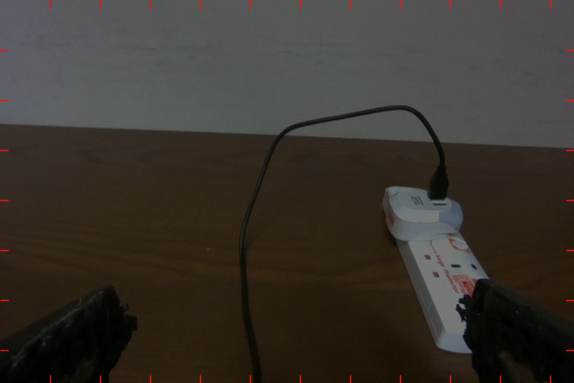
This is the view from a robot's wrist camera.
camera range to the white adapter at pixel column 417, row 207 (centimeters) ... 32.9
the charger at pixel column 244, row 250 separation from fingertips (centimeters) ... 26.8
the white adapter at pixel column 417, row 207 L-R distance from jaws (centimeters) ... 12.2 right
